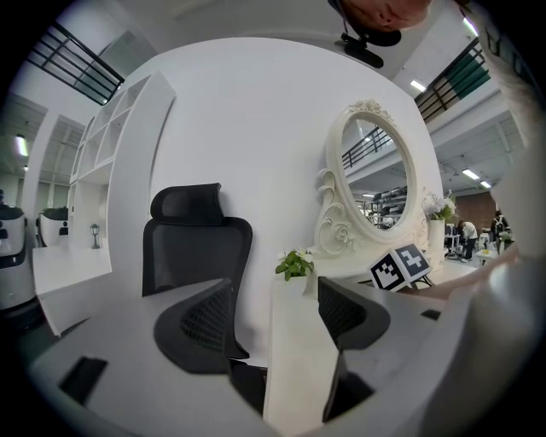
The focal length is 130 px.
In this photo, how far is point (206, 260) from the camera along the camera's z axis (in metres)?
0.414

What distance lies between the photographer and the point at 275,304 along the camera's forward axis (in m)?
0.327

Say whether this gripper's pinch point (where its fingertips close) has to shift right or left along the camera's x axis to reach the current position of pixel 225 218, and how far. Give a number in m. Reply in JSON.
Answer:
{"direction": "left", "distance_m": 0.195}

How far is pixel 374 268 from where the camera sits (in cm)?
18.9

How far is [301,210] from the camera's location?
52.5 centimetres

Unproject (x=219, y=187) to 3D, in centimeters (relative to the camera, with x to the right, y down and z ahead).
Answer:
(-20.8, -11.3, 45.2)

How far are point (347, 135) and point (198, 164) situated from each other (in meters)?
0.720

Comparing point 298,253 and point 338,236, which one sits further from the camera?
point 338,236

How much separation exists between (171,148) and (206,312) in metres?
0.870

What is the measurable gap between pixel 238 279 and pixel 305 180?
0.462 meters

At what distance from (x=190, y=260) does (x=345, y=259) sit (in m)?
0.579

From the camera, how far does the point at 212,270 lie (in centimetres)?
40.2

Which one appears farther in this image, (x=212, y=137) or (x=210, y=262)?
(x=212, y=137)

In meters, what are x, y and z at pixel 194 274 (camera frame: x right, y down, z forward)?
(-0.293, 0.206, 0.397)

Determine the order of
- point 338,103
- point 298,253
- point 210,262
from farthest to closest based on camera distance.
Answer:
point 338,103 → point 210,262 → point 298,253

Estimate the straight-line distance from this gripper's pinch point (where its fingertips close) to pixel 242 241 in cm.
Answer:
34.7

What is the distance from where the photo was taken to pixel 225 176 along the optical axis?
0.541 metres

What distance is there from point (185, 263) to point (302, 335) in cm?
44.8

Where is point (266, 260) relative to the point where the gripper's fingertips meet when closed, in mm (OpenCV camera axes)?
(-45, 130, 416)

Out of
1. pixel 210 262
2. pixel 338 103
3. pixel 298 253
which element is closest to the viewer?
pixel 298 253

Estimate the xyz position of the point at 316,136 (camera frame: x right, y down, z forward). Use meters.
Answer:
(0.189, -0.374, 0.526)

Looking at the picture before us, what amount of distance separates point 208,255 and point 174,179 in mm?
456

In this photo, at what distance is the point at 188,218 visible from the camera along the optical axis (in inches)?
17.62

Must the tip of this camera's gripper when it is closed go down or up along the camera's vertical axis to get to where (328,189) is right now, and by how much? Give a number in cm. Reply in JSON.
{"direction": "up", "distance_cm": 15.3}

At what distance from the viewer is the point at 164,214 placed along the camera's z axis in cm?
44.4

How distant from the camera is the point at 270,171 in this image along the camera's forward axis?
0.534 meters
